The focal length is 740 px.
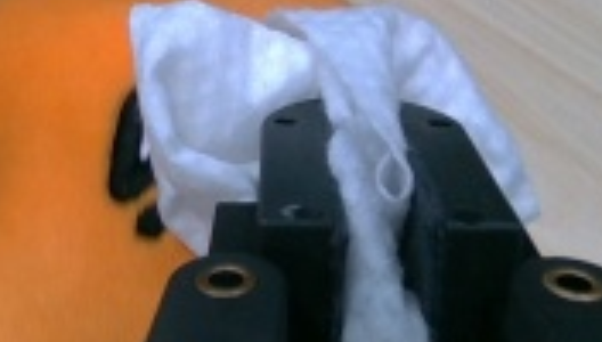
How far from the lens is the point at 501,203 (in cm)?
8.1

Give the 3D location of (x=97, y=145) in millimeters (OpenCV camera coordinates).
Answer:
(-31, -4, 113)

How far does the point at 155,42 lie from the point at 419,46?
5.0 centimetres

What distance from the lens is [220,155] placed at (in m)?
0.107

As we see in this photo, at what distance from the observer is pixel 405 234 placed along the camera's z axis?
0.092 metres

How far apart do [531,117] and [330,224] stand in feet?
0.622

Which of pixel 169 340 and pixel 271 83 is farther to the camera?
pixel 271 83

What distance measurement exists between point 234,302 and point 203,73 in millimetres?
52

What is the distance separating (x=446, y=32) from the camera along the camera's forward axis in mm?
276

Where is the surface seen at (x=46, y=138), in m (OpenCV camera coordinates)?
(-0.039, -0.005, 0.114)

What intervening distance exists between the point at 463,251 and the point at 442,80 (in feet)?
0.204

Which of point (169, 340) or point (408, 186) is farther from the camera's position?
point (408, 186)

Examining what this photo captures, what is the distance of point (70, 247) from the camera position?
104 millimetres

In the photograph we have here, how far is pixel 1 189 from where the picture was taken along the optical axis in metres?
0.110

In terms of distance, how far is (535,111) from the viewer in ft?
0.821

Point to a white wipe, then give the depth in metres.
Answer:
[360,121], 0.099 metres

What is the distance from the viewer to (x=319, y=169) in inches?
3.37

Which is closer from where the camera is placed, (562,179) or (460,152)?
(460,152)
